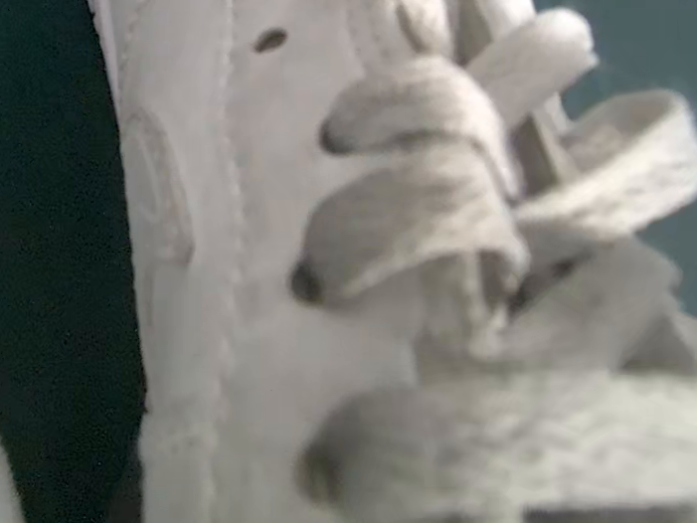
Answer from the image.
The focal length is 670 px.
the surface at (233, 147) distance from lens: 0.08 m
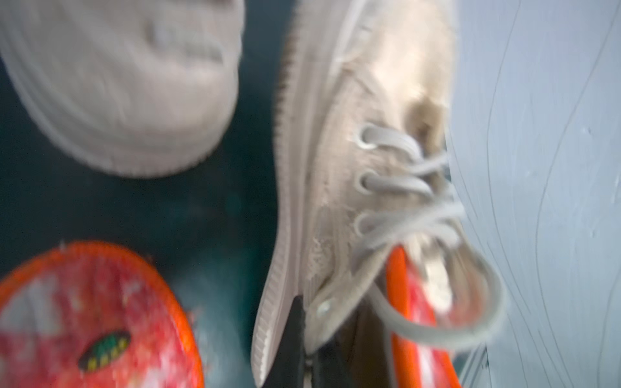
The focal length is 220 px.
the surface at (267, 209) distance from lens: 0.16 m
